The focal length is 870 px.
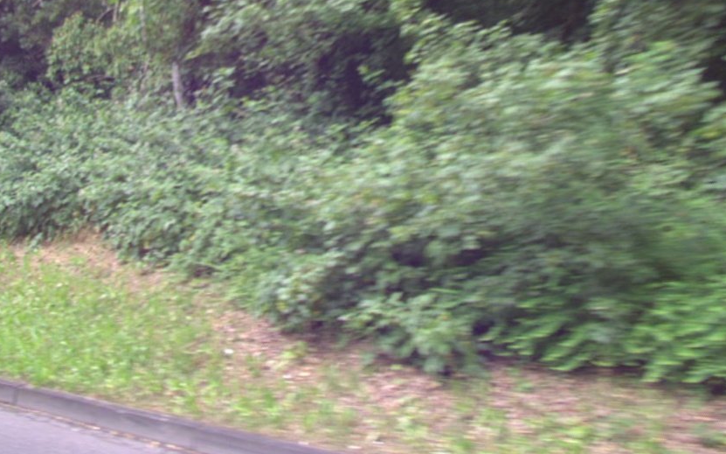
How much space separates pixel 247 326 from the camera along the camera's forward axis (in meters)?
7.21

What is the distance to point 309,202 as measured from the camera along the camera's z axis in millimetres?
6885

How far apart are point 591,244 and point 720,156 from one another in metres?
1.44

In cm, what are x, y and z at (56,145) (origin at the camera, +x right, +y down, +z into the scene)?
(-467, -121, 1275)

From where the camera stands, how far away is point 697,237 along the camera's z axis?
19.5ft

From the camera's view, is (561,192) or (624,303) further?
(561,192)

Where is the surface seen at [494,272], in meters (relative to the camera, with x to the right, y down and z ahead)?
(0.83, 0.29, 5.96)

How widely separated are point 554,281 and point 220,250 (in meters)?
3.62

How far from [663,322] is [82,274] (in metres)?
6.19

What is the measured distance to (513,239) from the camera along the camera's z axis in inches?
263

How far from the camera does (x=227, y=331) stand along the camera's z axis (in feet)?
23.6

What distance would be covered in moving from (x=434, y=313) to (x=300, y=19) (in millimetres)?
4109

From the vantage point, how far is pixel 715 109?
18.0 ft

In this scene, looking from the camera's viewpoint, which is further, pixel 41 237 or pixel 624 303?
pixel 41 237

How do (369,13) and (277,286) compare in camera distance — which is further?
(369,13)

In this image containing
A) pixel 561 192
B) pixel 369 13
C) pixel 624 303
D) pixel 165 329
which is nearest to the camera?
pixel 624 303

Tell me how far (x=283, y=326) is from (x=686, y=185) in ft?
10.1

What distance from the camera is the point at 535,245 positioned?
622cm

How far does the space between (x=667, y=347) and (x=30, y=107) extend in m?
10.9

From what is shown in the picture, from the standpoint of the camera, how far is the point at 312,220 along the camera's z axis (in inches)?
273

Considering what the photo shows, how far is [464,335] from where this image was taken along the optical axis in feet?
19.1

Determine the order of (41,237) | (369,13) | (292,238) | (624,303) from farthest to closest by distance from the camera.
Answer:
1. (41,237)
2. (369,13)
3. (292,238)
4. (624,303)

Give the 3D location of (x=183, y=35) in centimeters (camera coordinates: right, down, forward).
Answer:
(-249, -258, 1181)
